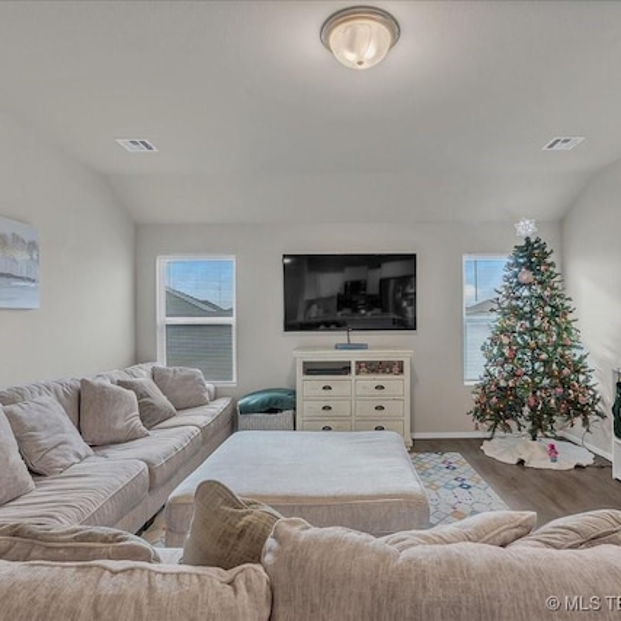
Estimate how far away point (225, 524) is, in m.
0.917
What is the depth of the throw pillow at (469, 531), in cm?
94.2
